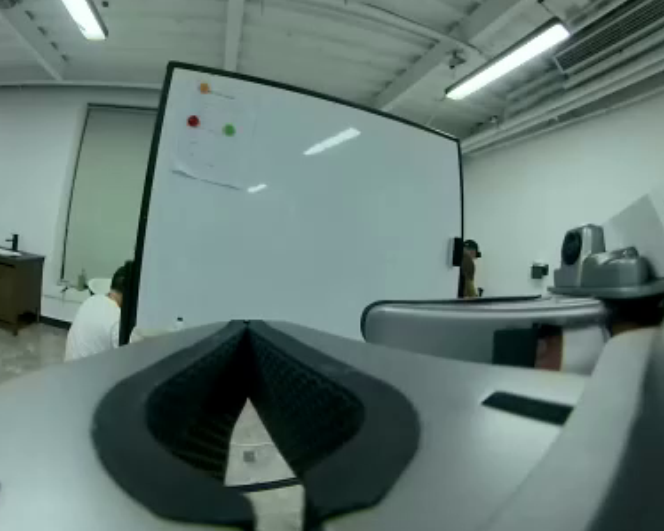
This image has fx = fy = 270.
**I want to know how far the point at [91, 247] is from the camera. Measure in feet. Digits only.**
7

**Camera-to-point at [148, 25] range in feet? Digits only.**
4

**At what distance from the camera does the point at [279, 66] appear in feet? Digits only.**
7

